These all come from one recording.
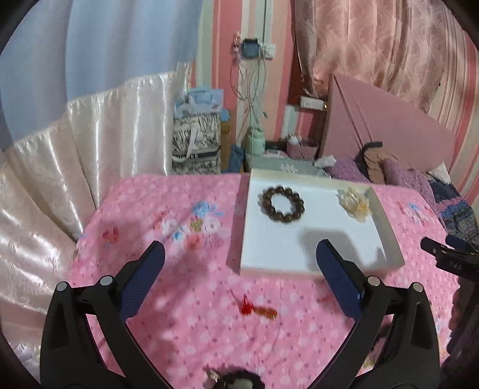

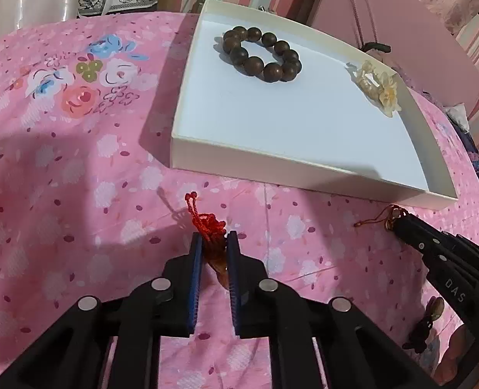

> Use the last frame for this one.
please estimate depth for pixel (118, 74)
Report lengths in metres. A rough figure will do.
0.17 m
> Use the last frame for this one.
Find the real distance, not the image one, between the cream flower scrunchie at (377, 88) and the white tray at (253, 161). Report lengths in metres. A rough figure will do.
0.26 m
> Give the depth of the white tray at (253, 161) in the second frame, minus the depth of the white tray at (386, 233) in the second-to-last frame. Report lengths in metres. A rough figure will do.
-0.17 m
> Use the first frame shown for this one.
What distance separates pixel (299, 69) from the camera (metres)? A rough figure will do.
0.84 m
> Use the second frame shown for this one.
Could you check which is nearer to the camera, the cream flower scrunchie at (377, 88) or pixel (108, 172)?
Pixel (108, 172)
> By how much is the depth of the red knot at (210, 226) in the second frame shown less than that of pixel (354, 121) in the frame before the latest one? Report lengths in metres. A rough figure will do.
0.78 m
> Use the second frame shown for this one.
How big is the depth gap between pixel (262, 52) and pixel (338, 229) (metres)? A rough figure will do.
0.07 m
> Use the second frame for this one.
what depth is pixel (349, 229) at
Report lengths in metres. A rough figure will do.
0.17 m
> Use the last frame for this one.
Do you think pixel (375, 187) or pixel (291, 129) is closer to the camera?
Pixel (375, 187)
